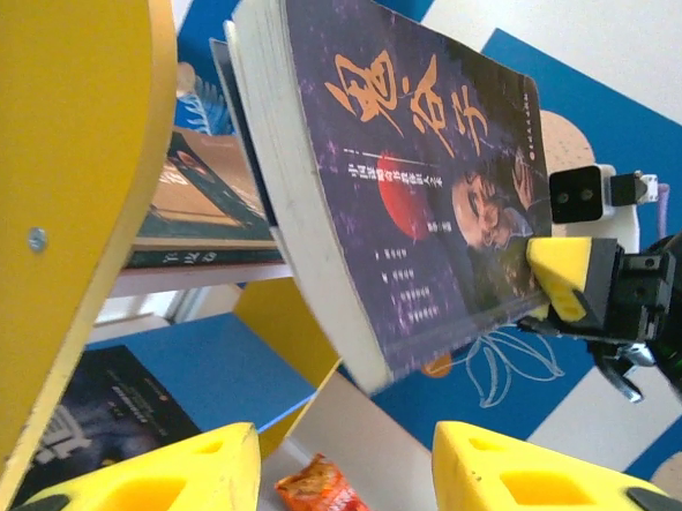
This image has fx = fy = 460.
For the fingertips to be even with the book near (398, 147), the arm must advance 12 cm.
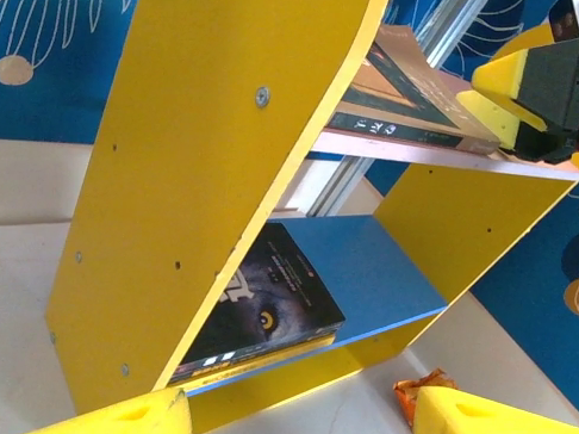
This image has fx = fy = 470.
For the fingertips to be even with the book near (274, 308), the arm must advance 31 cm.
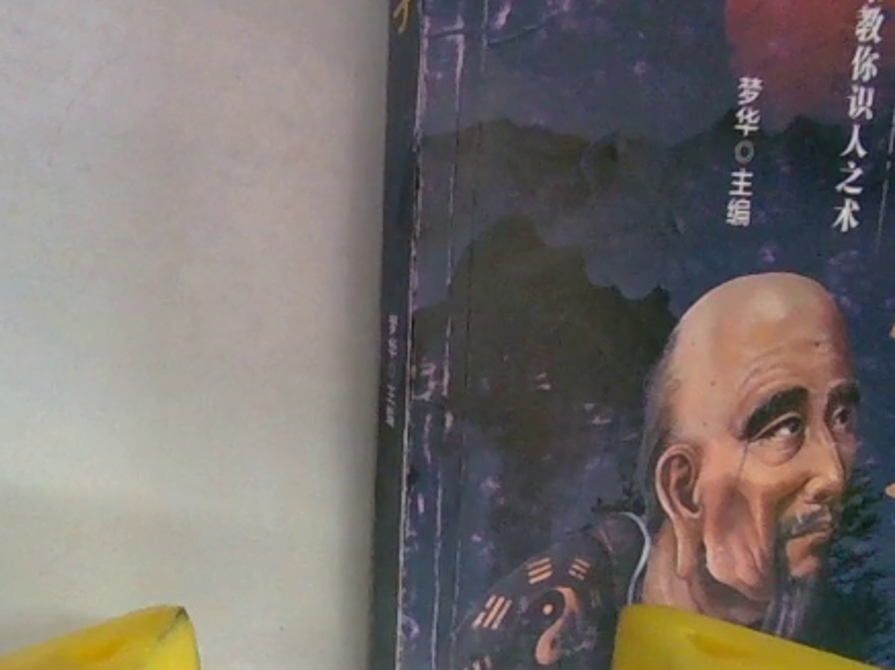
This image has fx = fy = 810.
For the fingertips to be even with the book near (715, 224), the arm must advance 4 cm.
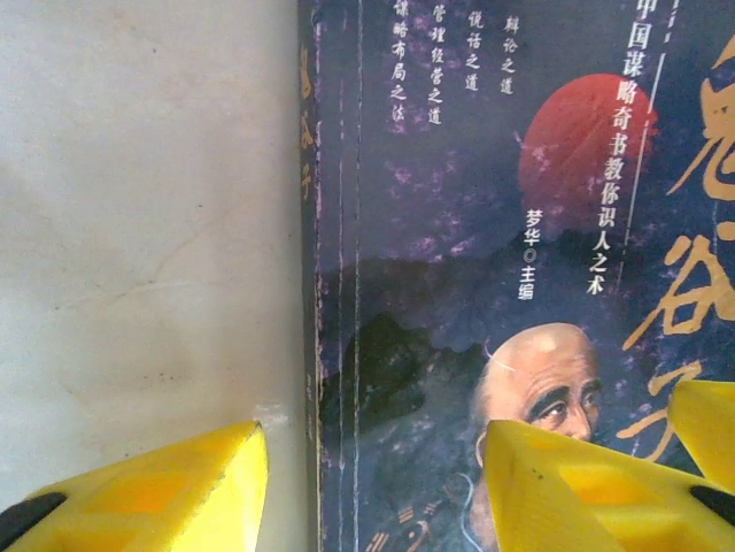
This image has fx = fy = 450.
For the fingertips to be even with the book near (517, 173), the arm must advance 3 cm.
